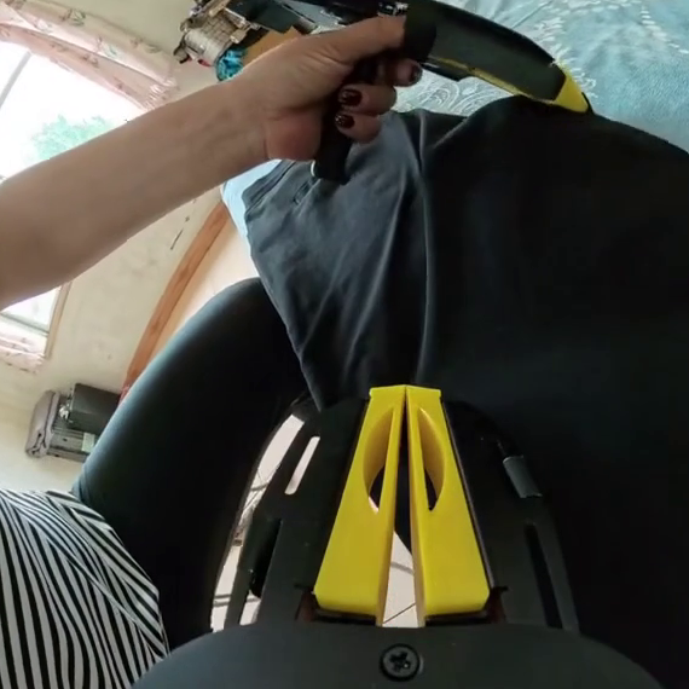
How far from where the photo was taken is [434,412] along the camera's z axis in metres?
0.103

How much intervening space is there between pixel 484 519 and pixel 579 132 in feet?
0.698

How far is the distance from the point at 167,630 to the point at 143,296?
332.6cm

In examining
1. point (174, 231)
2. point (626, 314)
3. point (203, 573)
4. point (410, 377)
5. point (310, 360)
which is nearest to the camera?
point (626, 314)

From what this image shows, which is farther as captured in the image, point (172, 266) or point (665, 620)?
point (172, 266)

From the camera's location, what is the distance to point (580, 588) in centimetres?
8.5

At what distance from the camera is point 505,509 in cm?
6.6

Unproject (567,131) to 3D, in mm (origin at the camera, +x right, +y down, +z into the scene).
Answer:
(123, -135, 155)

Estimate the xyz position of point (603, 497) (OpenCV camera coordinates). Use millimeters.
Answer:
(97, 55, 94)

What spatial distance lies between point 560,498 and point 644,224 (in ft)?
0.437

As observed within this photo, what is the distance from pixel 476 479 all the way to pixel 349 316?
163mm

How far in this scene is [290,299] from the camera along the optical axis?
28.4cm

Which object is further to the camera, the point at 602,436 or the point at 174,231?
the point at 174,231

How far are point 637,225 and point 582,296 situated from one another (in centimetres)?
4.8

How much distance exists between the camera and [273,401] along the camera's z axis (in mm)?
382

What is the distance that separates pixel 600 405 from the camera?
0.109 meters

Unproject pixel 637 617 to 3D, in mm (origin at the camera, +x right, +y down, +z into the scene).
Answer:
(104, 95, 64)

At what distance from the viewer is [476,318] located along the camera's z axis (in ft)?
0.544

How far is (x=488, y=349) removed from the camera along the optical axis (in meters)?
0.154

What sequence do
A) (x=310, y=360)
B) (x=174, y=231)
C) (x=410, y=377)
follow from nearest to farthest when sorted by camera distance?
1. (x=410, y=377)
2. (x=310, y=360)
3. (x=174, y=231)

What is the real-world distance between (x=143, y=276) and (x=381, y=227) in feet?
10.772

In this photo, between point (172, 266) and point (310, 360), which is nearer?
point (310, 360)

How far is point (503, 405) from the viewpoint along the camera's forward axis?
0.137 m
